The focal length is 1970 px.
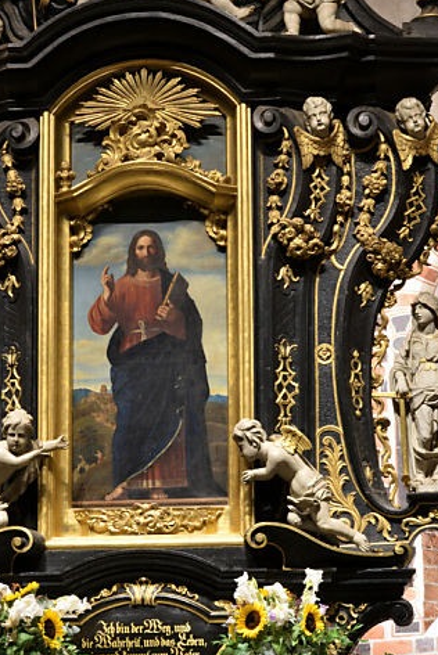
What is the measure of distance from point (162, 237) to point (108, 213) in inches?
13.3

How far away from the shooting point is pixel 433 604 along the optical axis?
41.0ft

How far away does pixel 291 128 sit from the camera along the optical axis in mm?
10686

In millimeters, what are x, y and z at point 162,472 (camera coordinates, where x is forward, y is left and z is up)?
(10485, 299, -776)

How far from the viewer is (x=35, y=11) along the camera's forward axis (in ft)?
36.0

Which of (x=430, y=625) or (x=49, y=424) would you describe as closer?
(x=49, y=424)

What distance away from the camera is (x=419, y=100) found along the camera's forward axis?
10.8 metres

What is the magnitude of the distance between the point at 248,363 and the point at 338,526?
101 cm

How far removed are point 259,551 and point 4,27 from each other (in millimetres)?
3257

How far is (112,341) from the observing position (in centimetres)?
1068

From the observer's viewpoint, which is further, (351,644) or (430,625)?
(430,625)

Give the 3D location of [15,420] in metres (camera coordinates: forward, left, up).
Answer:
(10.17, 1.05, -0.48)

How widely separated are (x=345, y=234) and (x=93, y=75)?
1.65 m

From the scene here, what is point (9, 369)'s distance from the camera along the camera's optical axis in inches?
419

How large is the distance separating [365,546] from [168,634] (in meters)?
1.13

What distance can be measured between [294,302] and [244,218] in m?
0.53

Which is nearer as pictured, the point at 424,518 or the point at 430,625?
the point at 424,518

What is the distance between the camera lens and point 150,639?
33.7 feet

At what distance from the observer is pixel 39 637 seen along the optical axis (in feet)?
31.3

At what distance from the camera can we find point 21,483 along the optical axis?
10360mm

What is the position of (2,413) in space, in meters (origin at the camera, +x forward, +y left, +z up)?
(10.62, 1.17, -0.47)
